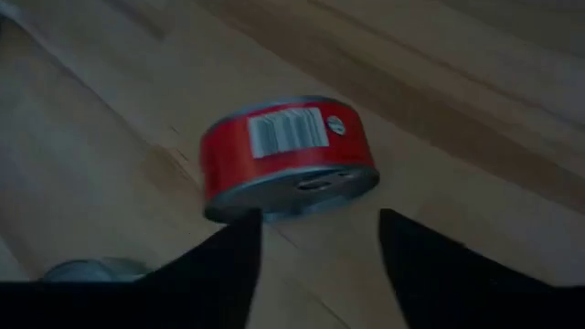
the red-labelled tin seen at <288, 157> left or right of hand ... left
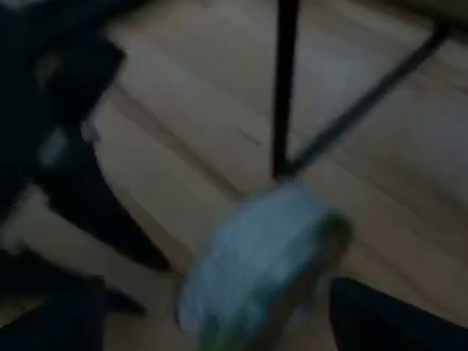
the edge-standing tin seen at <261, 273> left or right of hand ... right
